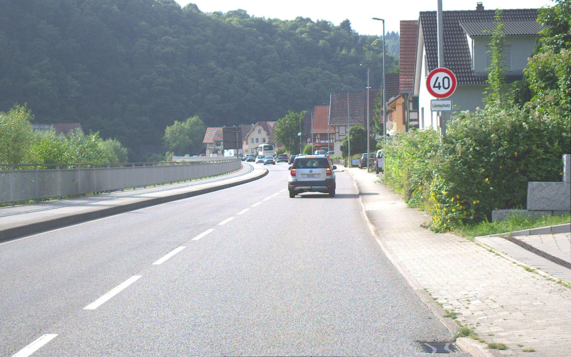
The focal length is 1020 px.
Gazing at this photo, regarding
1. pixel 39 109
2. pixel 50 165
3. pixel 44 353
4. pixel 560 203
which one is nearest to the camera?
pixel 44 353

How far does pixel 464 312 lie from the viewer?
9.94 meters

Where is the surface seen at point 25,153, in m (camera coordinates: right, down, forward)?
(-8.02, -0.65, 31.60)

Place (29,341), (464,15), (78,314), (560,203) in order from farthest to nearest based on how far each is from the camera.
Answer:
(464,15), (560,203), (78,314), (29,341)

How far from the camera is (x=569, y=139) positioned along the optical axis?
18854mm

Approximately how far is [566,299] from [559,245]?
5.58 meters

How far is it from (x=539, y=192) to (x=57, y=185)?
18863mm

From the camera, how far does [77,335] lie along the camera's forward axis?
879cm

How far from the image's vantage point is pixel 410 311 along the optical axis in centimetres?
1036

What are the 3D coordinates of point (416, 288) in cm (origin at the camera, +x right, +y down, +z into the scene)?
(156, 133, 1199)

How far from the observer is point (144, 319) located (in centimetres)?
965

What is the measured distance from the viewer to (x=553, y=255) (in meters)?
14.4

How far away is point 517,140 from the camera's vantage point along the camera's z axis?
19.1 metres

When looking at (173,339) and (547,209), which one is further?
(547,209)

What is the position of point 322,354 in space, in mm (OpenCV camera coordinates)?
(308, 1413, 8084)

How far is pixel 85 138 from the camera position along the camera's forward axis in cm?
3831

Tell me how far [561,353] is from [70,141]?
30337 millimetres

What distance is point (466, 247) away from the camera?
54.2 feet

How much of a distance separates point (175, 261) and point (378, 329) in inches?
261

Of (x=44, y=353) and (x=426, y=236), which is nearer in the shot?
(x=44, y=353)

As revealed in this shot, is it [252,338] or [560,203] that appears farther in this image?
[560,203]

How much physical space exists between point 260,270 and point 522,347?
6.45 meters

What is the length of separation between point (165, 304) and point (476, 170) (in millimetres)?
9711
